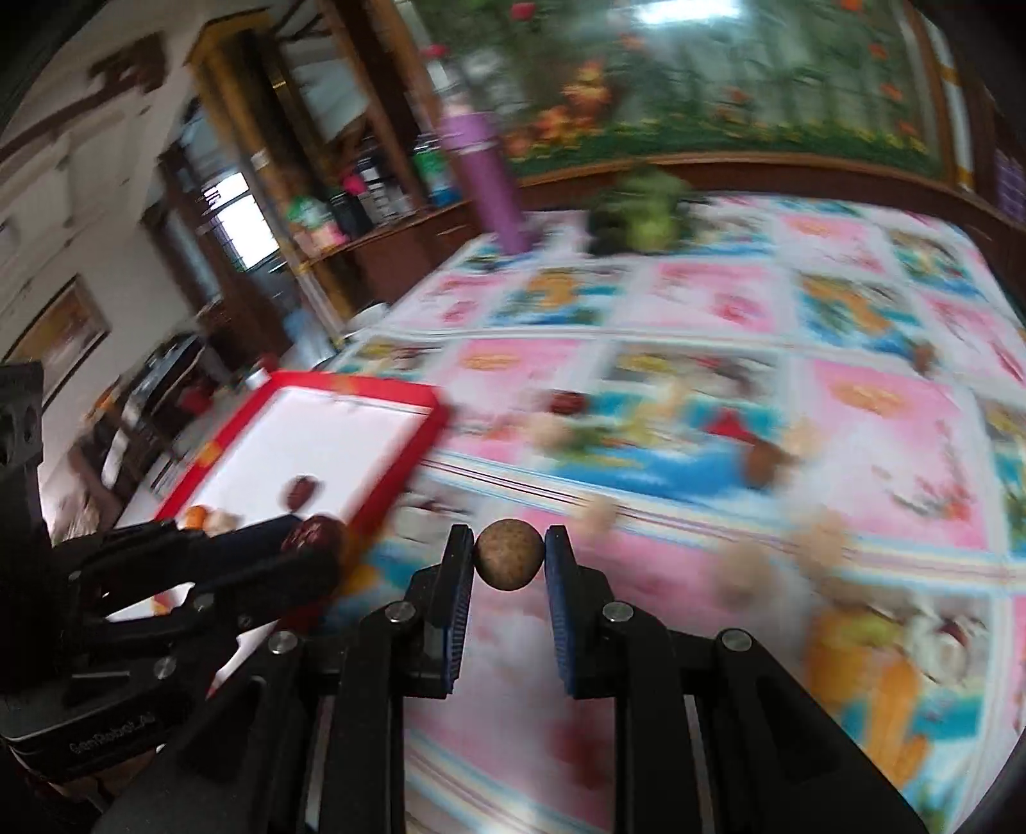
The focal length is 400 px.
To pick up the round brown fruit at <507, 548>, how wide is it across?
2.0 cm
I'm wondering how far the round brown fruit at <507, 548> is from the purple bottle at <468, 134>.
50.8 cm
